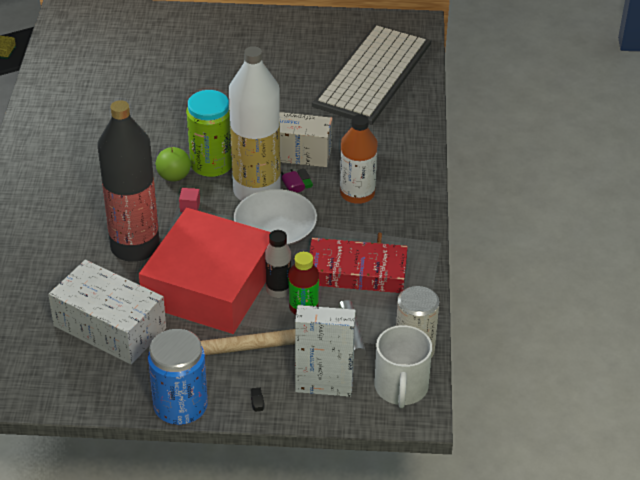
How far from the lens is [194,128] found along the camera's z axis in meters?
2.612

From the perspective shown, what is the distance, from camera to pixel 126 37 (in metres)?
3.010

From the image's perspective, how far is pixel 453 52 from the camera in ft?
13.528

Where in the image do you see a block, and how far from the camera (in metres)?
(189, 199), 2.593 metres

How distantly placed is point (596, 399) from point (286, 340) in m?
1.074

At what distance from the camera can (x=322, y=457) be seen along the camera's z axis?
3.058 metres

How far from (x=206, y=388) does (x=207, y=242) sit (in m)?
0.299

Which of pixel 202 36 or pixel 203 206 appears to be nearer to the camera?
pixel 203 206

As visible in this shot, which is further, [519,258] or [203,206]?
[519,258]

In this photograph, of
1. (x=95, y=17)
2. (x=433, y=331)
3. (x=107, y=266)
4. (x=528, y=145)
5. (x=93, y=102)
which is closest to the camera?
(x=433, y=331)

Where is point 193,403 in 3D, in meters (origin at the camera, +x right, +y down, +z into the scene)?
(-0.196, 0.253, 2.226)

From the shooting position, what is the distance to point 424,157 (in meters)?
2.734

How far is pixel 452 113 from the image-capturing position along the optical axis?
391.8 centimetres

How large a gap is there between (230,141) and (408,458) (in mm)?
840

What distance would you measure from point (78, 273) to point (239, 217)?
329mm

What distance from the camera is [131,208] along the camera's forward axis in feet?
7.992

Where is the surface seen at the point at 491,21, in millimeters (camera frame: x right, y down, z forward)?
(506, -645, 4237)

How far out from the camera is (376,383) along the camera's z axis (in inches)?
90.50
